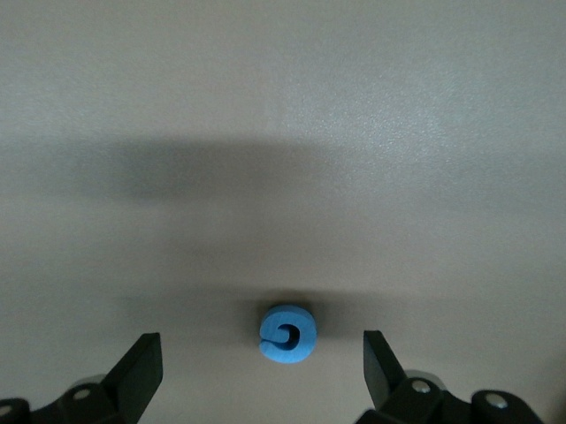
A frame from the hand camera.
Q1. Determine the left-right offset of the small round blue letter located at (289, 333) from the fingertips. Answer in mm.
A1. right: 13 millimetres

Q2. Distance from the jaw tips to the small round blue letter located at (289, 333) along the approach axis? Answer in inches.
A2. 0.6 inches

